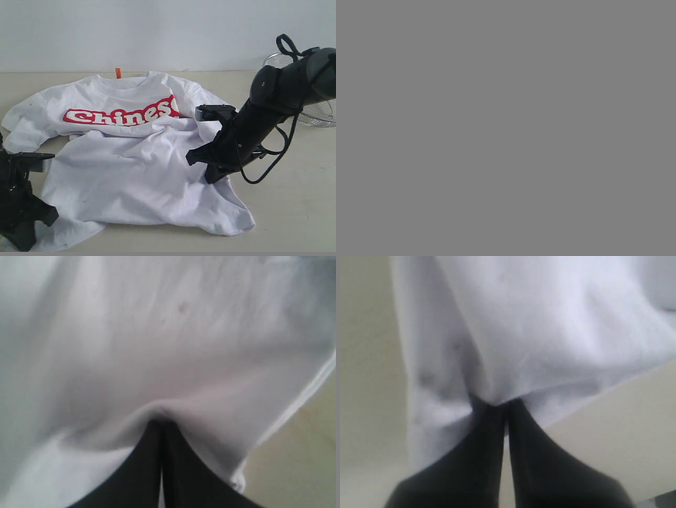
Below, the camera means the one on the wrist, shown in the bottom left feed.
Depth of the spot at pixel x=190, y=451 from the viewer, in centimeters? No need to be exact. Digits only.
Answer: 9
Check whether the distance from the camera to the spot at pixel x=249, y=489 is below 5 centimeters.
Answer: No
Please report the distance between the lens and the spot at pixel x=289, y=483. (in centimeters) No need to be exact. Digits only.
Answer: 11
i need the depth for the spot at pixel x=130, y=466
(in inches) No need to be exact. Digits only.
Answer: 3
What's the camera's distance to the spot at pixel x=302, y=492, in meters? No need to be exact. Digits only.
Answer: 0.11
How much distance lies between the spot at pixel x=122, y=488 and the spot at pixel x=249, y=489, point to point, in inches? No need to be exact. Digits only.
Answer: 3
